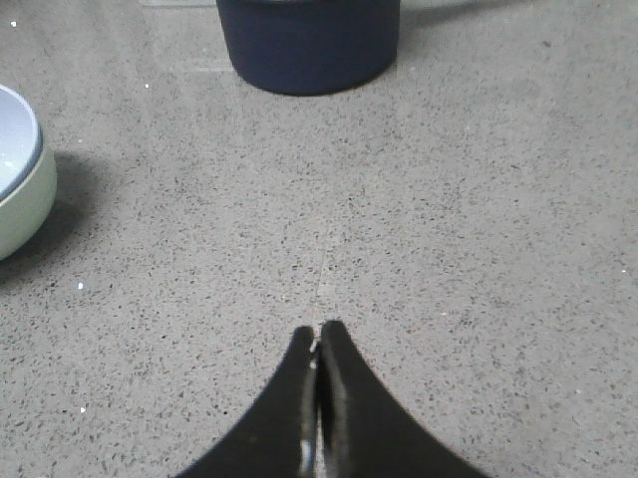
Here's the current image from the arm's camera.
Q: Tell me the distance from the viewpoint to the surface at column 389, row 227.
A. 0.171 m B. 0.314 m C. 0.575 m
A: B
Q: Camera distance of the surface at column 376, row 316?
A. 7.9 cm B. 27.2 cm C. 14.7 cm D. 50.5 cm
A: B
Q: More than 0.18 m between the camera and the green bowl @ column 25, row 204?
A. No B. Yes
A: B
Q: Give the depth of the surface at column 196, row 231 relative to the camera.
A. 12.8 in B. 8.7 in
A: A
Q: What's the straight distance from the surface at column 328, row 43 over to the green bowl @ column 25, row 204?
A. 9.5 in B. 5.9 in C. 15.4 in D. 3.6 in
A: A
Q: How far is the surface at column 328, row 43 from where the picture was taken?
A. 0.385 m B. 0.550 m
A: A
